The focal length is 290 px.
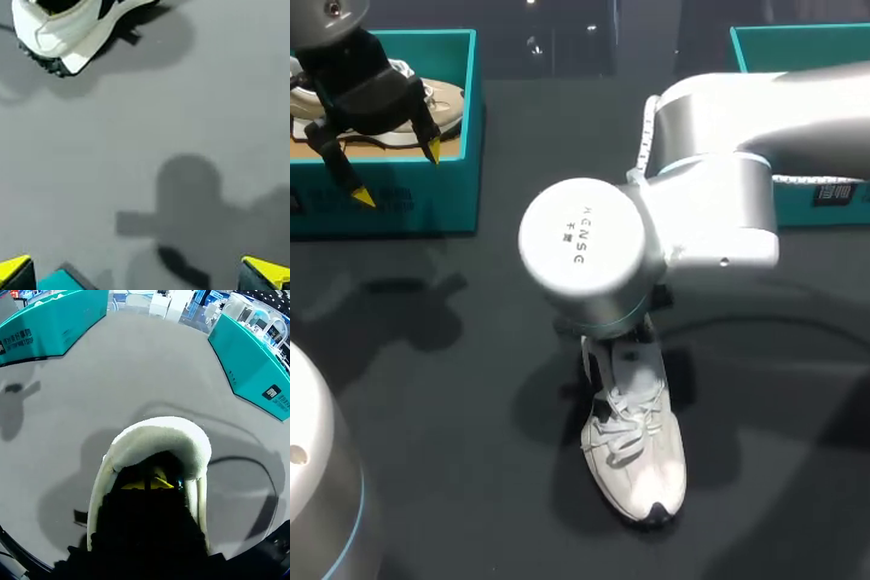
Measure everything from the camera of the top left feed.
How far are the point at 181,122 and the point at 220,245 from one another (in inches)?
5.80

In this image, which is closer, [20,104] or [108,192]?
[108,192]

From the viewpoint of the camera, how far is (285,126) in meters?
0.32

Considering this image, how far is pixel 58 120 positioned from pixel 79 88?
1.92 inches

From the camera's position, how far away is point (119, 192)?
31.8 cm

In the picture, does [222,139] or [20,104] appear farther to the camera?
[20,104]

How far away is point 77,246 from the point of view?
309 mm

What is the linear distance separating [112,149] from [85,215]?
0.271 feet

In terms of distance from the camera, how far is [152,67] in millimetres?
347

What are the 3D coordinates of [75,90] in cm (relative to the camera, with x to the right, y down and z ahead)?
(-8.7, -6.9, 34.9)

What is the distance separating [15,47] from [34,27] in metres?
0.13

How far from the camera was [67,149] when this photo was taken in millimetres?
334

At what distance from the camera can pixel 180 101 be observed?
0.34m

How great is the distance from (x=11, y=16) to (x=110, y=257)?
15.24 inches

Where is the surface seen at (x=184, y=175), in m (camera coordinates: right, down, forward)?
(0.044, 0.034, 0.316)

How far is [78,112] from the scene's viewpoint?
1.124 ft

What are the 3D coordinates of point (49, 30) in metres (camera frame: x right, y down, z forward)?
(-0.104, -0.125, 0.278)

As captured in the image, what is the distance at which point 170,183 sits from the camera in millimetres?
316

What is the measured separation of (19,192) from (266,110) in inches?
12.65

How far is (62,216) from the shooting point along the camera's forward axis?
31.7 centimetres

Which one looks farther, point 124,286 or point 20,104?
point 20,104
